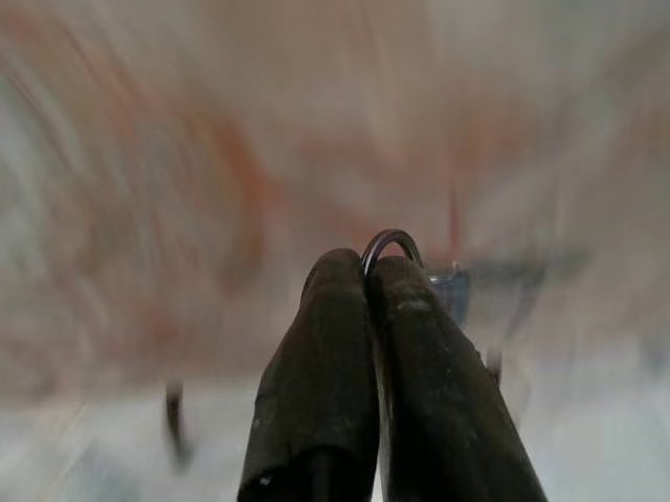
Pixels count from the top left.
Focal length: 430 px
What's the distance to the spot at 361,33 from the camera position, in cm? Answer in a sentence.
Answer: The camera's distance to the spot at 361,33 comes out to 14.3 cm.
Is the spot at 225,146 nearer the camera than the spot at 354,191, or is it the reverse? Answer in a sentence.
Answer: Checking the spot at 225,146 against the spot at 354,191, the one with less depth is the spot at 225,146.
What's the distance between the spot at 448,175 and the spot at 182,182, in cm? Answer in a sentence.
Answer: Measured point to point, the spot at 448,175 and the spot at 182,182 are 12.8 cm apart.
Compute the depth of the spot at 448,175 in camera coordinates. I need it in cm. Answer in a sentence.
Answer: In this image, the depth of the spot at 448,175 is roughly 20.9 cm.
The spot at 400,121 from the spot at 225,146, distance, in cm? Answer in a sentence.
Answer: Measured point to point, the spot at 400,121 and the spot at 225,146 are 7.5 cm apart.
How far does the spot at 182,182 lie from the point of view of this shot, in cm? Answer in a sentence.
Answer: The photo places the spot at 182,182 at a depth of 19.6 cm.
Give me the depth of the spot at 400,121. I need it in cm. Answer in a sentence.
Answer: The camera's distance to the spot at 400,121 comes out to 17.7 cm.
Looking at this photo, what's the depth of the spot at 349,70, in cm? Answer in a sentence.
Answer: The spot at 349,70 appears at a camera distance of 15.4 cm.
